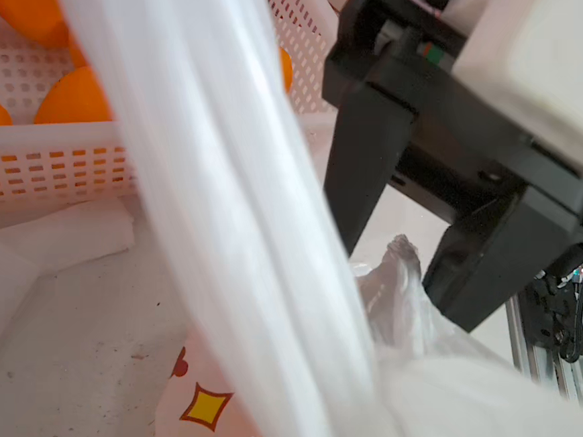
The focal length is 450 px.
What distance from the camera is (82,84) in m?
0.33

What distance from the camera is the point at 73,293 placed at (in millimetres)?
335

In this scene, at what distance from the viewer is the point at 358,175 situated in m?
0.13

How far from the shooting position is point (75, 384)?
0.30m

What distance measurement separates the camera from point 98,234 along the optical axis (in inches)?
13.95

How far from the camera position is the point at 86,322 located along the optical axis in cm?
32.6

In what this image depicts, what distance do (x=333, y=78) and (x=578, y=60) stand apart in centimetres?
10.2

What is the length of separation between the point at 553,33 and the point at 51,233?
34.6 cm

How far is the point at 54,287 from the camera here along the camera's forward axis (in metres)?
0.34

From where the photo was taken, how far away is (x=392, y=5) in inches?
4.94

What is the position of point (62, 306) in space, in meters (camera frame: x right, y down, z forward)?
(-0.135, 0.050, 0.329)

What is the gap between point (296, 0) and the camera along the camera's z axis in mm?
450

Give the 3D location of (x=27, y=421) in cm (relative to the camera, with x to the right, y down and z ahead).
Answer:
(-13.5, 10.1, 29.0)

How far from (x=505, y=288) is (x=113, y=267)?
0.947 feet

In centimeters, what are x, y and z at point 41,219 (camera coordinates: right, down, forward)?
(-15.5, -0.1, 34.5)
